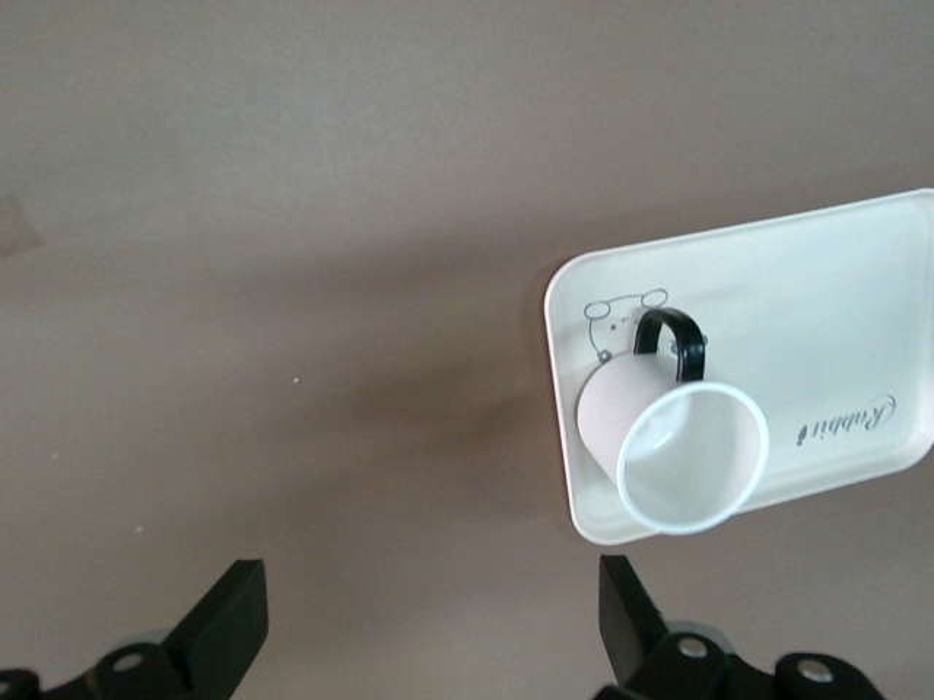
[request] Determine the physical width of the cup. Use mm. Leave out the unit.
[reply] 84
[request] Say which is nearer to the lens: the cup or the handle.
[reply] handle
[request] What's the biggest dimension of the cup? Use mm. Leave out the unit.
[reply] 118
